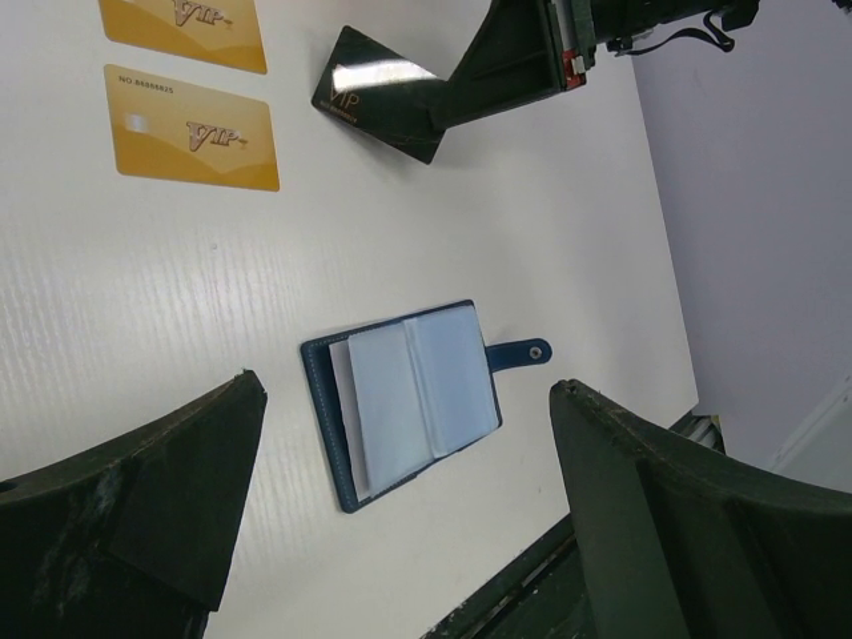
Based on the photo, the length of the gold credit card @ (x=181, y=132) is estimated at 8 cm.
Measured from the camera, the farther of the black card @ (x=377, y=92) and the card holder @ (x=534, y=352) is the card holder.
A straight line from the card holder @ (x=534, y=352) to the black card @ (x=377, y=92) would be 22 cm long.
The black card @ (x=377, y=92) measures 7 cm across.
